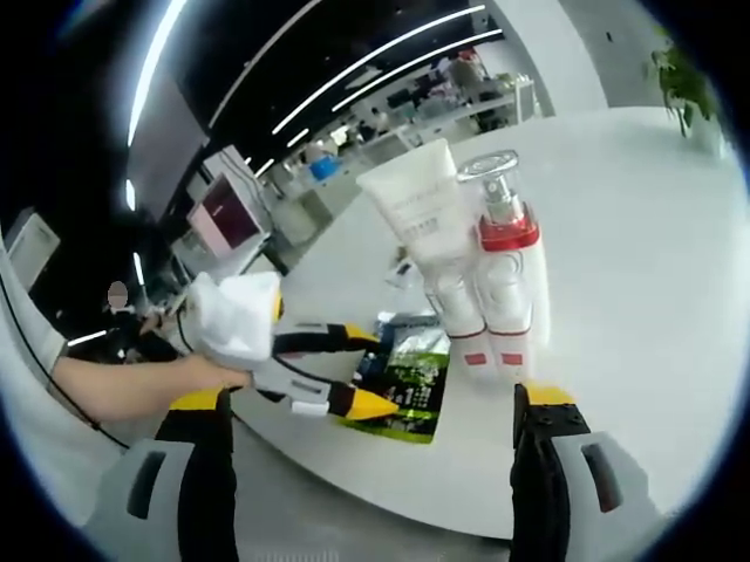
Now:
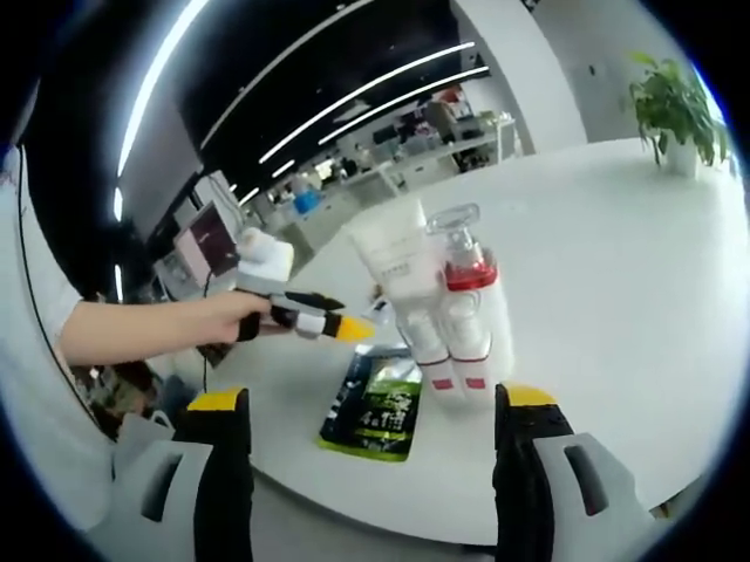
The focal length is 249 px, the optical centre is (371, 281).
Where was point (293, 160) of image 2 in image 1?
[307, 129]
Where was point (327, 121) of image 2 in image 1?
[339, 87]
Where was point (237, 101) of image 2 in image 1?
[243, 75]
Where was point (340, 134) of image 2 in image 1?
[353, 100]
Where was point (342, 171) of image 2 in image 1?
[359, 136]
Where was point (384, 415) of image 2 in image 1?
[409, 390]
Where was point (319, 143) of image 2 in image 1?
[332, 110]
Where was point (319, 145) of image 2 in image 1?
[333, 112]
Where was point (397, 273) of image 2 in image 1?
[424, 230]
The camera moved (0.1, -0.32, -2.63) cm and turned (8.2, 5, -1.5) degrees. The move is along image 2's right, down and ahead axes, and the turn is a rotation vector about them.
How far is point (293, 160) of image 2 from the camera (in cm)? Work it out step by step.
Match in image 1: (307, 129)
Lens distortion: too large to triangulate
Depth by eye ~ 428.1 cm
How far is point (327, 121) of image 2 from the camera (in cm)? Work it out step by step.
Match in image 1: (339, 87)
Lens distortion: too large to triangulate
Depth by eye ~ 383.5 cm
